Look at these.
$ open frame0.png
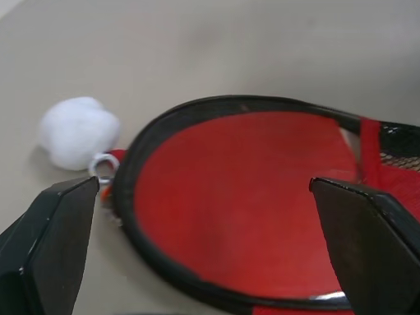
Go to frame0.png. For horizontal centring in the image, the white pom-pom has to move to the right.
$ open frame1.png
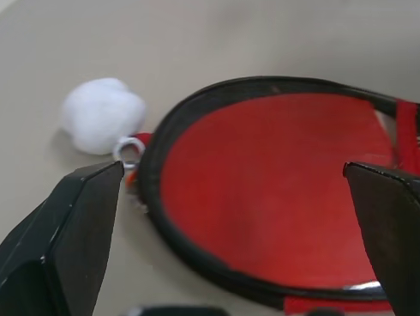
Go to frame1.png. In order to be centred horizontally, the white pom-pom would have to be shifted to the right.
